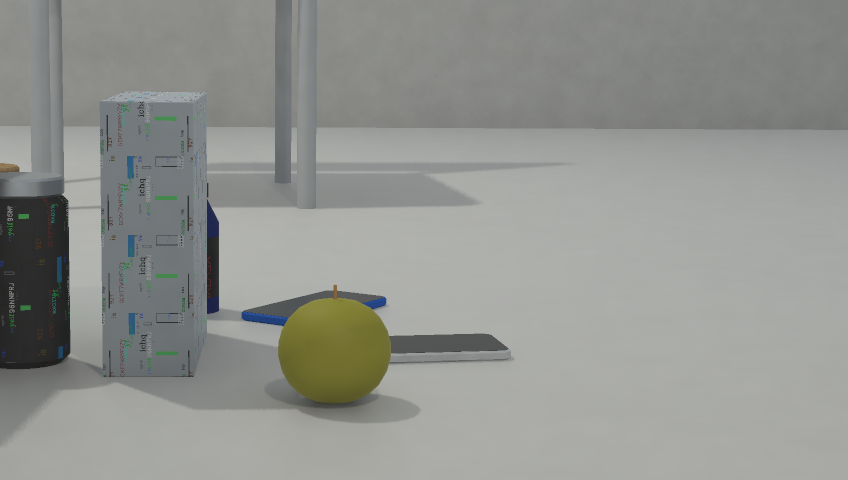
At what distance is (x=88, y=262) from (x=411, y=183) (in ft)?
3.345

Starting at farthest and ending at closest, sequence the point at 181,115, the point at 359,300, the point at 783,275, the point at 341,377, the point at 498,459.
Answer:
the point at 783,275, the point at 359,300, the point at 181,115, the point at 341,377, the point at 498,459

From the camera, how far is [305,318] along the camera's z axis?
1090mm

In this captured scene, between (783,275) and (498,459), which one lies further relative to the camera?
(783,275)

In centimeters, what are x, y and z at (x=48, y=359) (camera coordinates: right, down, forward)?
(-29.1, 9.3, 120.9)

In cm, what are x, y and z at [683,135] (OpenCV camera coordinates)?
(67.7, -27.3, 407.0)

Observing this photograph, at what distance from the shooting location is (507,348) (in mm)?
1273

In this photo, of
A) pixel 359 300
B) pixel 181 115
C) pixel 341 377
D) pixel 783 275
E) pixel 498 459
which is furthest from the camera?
pixel 783 275

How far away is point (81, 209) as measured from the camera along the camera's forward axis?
7.361 ft

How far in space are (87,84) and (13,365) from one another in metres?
2.927

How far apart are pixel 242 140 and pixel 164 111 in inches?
98.24

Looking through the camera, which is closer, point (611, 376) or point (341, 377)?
point (341, 377)

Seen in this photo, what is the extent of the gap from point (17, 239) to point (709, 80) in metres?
3.362

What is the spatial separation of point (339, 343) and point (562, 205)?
1352mm

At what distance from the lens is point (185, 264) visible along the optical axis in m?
1.176

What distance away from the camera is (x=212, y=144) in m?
3.503

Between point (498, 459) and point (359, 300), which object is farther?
point (359, 300)

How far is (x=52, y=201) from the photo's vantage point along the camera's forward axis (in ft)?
3.937

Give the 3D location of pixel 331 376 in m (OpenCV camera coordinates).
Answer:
(-0.064, 0.094, 1.078)

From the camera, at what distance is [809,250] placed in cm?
194.0

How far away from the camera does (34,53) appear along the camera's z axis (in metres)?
2.195

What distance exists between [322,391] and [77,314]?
0.431 m

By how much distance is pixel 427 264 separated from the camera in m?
1.774
